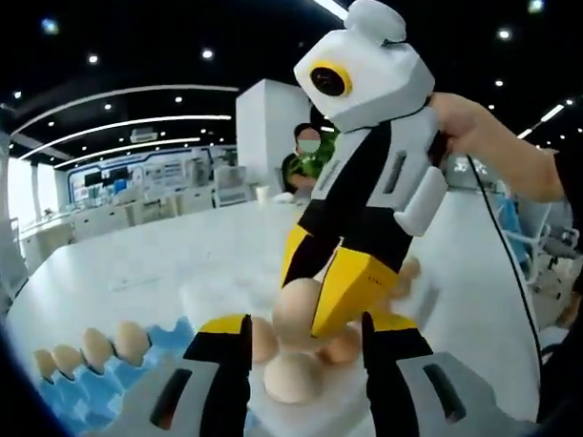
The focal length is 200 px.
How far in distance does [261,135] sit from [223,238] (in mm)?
3004

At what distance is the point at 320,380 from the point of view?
0.104 metres

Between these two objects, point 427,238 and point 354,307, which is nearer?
point 354,307

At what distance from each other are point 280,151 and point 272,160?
0.232 m

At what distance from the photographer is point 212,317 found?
183 millimetres

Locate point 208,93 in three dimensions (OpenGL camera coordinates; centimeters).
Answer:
(-182.3, 266.5, -350.4)

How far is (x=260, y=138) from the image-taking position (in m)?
3.210

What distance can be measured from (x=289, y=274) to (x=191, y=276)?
28.0 cm

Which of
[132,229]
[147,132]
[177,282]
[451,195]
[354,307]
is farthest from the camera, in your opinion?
[147,132]

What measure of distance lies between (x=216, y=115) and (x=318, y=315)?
5462mm

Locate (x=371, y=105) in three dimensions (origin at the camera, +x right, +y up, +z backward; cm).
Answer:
(4.4, 6.4, -9.5)

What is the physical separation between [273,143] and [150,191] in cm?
211.7

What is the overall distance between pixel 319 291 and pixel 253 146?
359.7 cm

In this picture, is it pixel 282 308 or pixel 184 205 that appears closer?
pixel 282 308

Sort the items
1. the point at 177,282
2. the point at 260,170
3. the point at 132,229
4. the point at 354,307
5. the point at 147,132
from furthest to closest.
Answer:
the point at 147,132 → the point at 260,170 → the point at 132,229 → the point at 177,282 → the point at 354,307

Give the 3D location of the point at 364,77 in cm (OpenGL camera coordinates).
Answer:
(3.7, 7.4, -8.2)

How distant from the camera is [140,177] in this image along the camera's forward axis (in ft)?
15.034

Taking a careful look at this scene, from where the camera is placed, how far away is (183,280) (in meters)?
0.314

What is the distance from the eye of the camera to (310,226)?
0.129 m

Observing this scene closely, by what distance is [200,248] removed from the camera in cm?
46.3

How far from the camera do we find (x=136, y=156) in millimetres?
4442

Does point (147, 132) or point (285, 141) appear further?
point (147, 132)

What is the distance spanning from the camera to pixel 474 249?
0.313 meters
